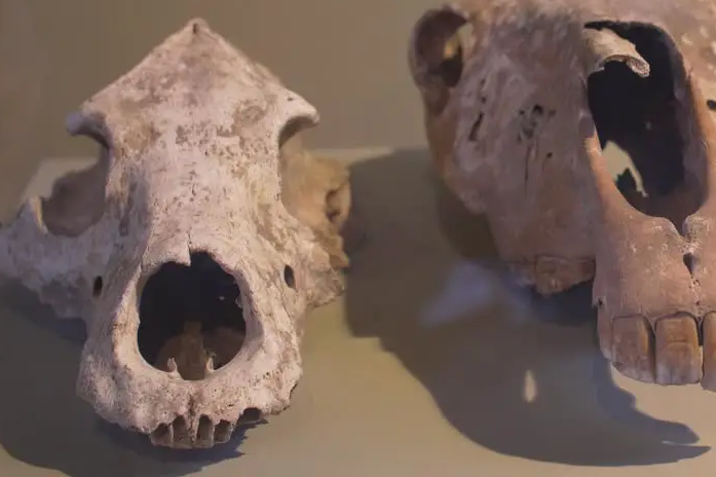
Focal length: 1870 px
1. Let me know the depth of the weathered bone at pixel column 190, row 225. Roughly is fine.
97 centimeters or so.
